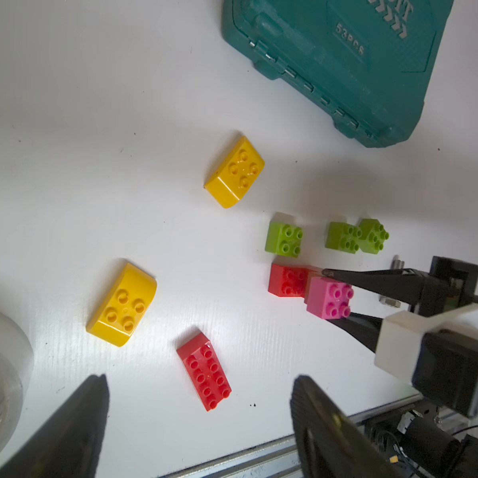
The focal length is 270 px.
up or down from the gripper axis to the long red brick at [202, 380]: down
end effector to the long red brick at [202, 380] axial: 0.107 m
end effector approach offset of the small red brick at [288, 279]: 0.175 m
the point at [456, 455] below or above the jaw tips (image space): below
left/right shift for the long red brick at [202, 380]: right by 0.002 m
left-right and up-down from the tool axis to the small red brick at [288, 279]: right by 0.094 m / down by 0.078 m
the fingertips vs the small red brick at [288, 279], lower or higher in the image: lower
